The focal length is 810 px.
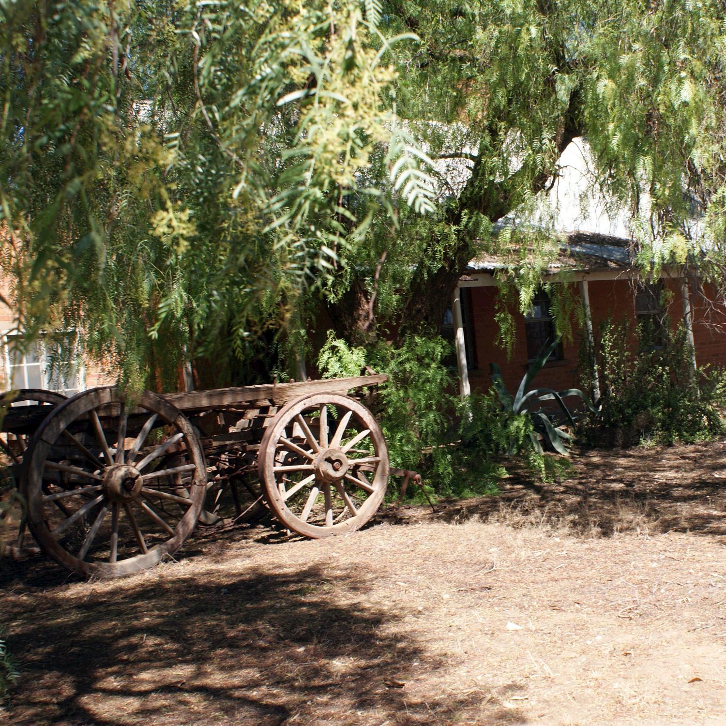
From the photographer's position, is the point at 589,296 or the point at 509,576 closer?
the point at 509,576

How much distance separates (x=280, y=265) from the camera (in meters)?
3.15

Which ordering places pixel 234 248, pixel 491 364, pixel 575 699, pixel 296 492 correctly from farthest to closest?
pixel 491 364 → pixel 296 492 → pixel 575 699 → pixel 234 248

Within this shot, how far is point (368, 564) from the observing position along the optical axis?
6.36m

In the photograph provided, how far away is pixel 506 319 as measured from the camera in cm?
826

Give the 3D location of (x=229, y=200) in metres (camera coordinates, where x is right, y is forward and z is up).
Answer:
(-0.46, 2.82, 0.57)

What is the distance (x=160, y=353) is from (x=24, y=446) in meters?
3.83

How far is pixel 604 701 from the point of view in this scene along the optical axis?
148 inches

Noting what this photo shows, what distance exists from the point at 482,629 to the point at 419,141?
15.2 ft

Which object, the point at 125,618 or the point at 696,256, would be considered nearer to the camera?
the point at 125,618

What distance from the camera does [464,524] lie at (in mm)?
7516

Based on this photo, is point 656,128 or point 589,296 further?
point 589,296

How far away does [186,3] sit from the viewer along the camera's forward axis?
319 cm

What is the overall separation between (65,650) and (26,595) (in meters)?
1.45

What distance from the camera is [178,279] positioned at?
4.10m

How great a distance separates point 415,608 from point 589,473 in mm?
5211

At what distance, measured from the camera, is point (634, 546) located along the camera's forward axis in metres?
6.39

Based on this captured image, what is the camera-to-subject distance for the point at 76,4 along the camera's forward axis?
2.59m

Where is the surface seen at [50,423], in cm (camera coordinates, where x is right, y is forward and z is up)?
(-222, 576, -43)

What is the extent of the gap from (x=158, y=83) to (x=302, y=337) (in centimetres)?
364

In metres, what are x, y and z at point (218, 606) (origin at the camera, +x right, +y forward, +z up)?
(-0.98, 5.52, -1.66)

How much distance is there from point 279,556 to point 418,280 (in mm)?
3480

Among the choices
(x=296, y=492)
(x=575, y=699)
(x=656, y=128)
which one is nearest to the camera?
(x=575, y=699)
